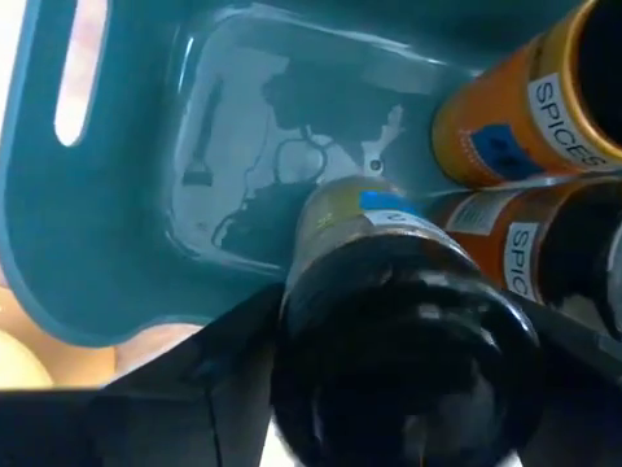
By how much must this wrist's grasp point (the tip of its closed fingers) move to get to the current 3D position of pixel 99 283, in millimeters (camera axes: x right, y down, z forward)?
(-77, -5, 14)

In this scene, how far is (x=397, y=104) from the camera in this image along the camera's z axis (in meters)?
0.18

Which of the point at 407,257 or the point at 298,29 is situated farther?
the point at 298,29

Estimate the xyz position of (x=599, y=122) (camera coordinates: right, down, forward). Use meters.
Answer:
(0.070, -0.027, 0.097)

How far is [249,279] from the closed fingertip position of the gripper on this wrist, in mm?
78

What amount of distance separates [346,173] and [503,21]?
8.6 cm

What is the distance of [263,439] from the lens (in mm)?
87

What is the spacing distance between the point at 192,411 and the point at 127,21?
0.427 ft

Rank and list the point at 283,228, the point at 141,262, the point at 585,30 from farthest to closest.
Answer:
1. the point at 283,228
2. the point at 141,262
3. the point at 585,30

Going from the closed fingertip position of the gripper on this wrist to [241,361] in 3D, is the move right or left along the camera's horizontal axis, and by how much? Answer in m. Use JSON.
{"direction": "left", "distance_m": 0.029}

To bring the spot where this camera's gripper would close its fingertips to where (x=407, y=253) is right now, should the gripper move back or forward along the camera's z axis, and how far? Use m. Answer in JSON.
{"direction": "back", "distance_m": 0.038}

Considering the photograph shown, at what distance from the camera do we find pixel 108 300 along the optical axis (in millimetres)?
121

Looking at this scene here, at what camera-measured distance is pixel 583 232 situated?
89 millimetres

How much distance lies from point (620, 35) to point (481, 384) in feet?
0.26

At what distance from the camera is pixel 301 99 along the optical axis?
0.18 metres

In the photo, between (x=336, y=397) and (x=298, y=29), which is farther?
(x=298, y=29)

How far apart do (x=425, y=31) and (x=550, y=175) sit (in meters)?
0.09

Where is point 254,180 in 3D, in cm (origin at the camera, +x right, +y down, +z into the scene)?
(-2.4, -2.2, 17.9)

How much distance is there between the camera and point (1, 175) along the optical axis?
9.9 centimetres

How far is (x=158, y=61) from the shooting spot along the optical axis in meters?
0.16

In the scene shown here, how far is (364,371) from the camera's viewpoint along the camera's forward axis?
0.06m

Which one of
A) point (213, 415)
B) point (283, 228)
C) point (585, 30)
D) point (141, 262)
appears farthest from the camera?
point (283, 228)

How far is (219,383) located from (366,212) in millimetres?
51

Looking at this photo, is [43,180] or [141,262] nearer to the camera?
[43,180]

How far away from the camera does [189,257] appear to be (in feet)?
0.57

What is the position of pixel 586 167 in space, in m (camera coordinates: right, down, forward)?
(0.076, -0.018, 0.111)

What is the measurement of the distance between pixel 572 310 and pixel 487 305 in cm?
4.5
